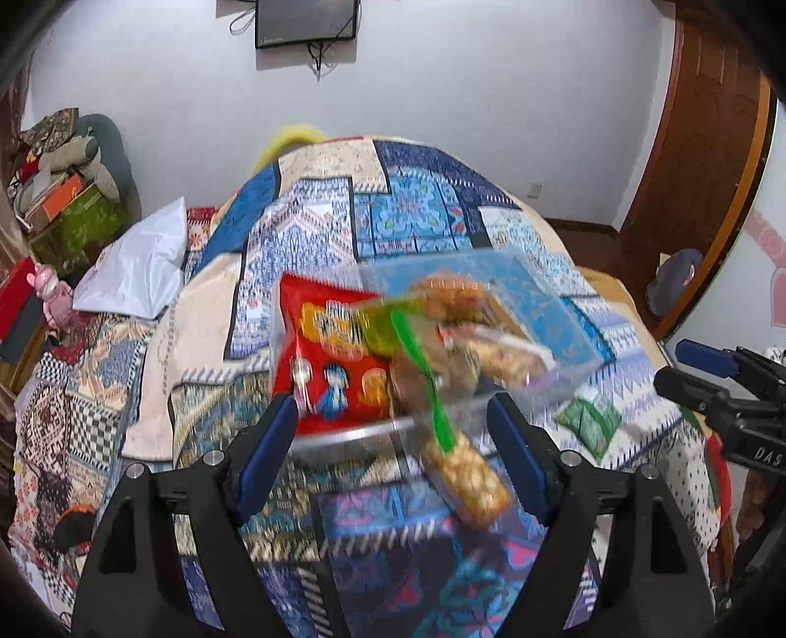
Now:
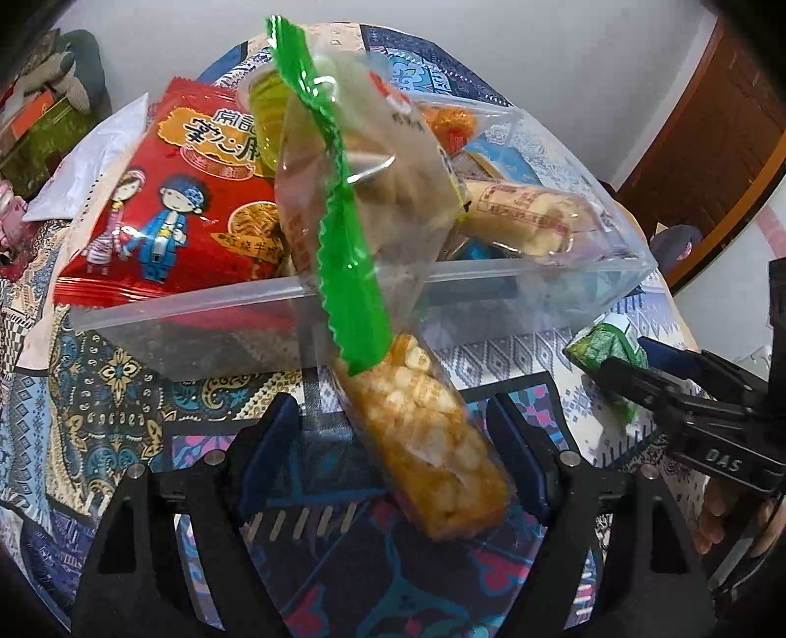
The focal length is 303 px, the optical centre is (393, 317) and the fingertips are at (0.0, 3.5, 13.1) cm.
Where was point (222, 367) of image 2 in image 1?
[347, 457]
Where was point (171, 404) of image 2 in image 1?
[313, 481]
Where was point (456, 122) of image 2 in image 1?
[471, 295]
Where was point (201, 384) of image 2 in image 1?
[332, 467]
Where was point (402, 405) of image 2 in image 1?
[458, 464]
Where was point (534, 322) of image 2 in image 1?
[528, 407]
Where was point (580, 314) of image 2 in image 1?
[558, 396]
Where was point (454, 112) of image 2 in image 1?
[469, 289]
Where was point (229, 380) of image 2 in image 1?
[351, 463]
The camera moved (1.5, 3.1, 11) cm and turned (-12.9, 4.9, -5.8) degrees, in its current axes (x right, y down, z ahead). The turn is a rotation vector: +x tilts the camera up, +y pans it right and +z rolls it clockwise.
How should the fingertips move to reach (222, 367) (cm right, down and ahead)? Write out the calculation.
In image 1: (347, 457)
Lens distortion: too large to triangulate
Depth by eye ≈ 11.5 cm
Right of the camera ≈ -7.4 cm
Down from the camera ≈ 2.2 cm
From the fingertips = (right, down, depth) - fingertips = (-7.4, 2.2, 11.5) - (0.0, 3.5, 13.1) = (-7.4, -1.3, -1.6) cm
Between the fingers? no
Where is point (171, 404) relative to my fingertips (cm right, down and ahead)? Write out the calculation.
In image 1: (313, 481)
Lens distortion: too large to triangulate
Depth by eye ≈ 11.3 cm
Right of the camera ≈ -10.8 cm
Down from the camera ≈ 4.2 cm
From the fingertips = (right, down, depth) - fingertips = (-10.8, 4.2, 11.3) - (0.0, 3.5, 13.1) = (-10.8, 0.7, -1.8) cm
Between the fingers? no
